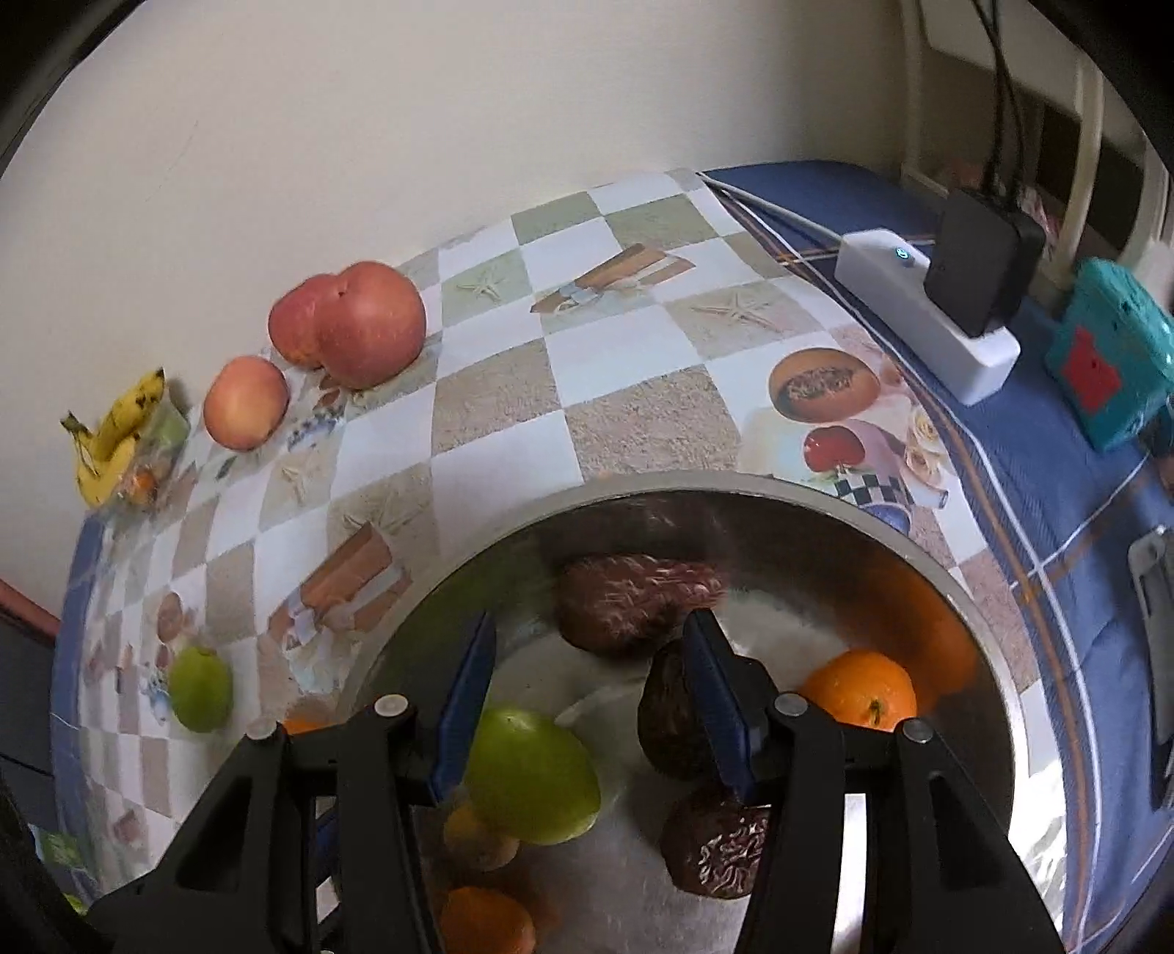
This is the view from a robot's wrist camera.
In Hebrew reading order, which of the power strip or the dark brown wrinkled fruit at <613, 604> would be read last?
The dark brown wrinkled fruit

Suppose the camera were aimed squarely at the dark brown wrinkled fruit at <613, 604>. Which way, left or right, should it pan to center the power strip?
Right

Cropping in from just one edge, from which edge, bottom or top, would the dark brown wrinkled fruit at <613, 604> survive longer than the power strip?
Top

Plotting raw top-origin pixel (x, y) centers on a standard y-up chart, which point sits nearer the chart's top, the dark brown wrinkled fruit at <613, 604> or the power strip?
The dark brown wrinkled fruit

